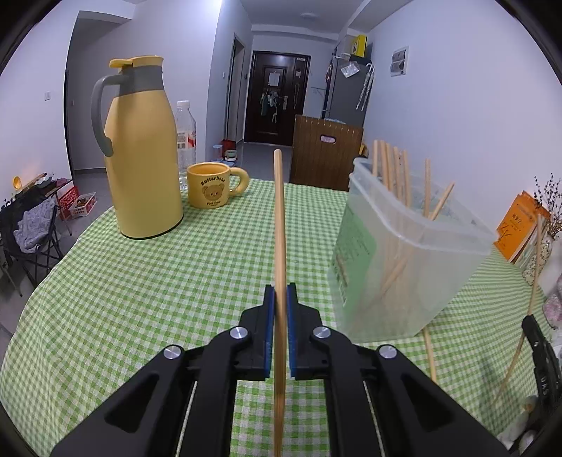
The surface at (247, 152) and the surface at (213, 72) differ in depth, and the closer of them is the surface at (213, 72).
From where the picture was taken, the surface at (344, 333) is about 0.2 m away.
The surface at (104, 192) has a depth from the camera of 2.1 m.
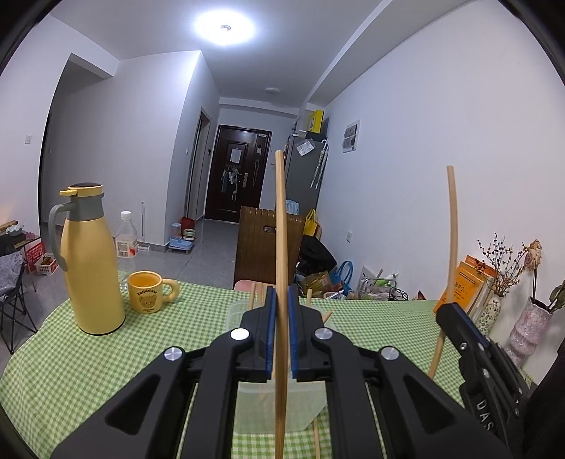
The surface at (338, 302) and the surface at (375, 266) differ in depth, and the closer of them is the surface at (338, 302).
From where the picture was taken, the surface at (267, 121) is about 4.2 m away.
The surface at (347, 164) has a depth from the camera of 2.2 m.
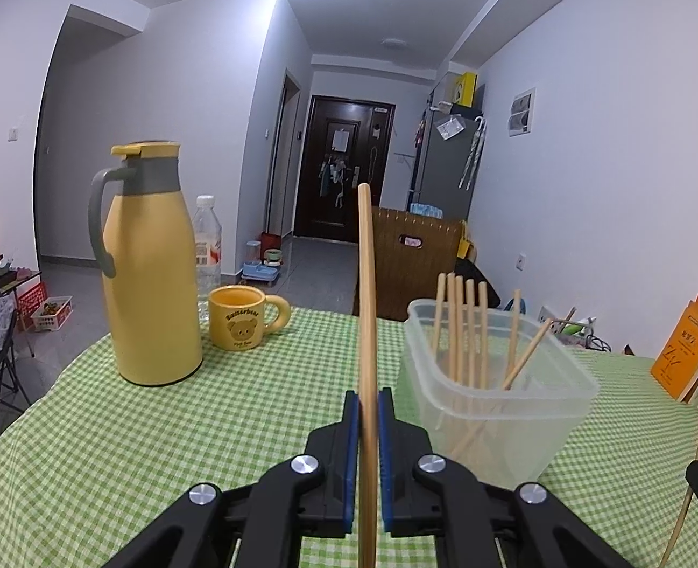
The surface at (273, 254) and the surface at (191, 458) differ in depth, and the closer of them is the surface at (191, 458).
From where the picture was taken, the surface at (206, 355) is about 0.5 m away.
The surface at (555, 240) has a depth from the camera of 1.5 m.
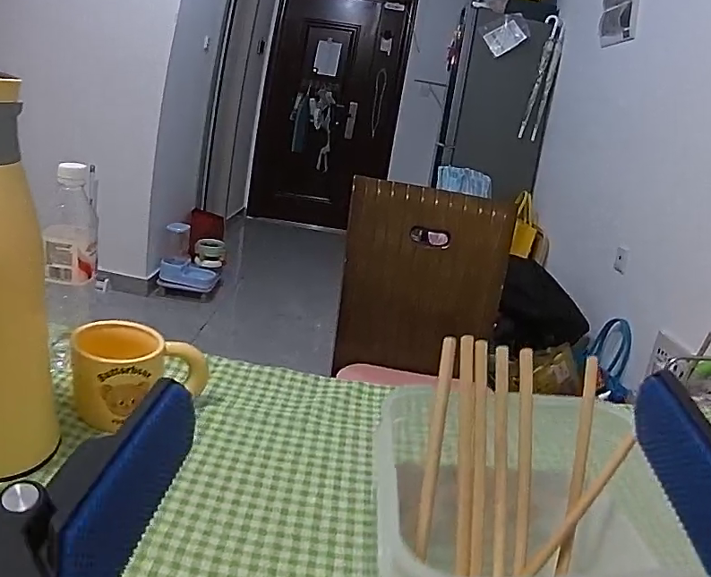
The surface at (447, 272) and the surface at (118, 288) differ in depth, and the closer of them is the surface at (447, 272).
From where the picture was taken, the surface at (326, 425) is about 0.6 m away.
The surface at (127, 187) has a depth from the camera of 2.6 m.
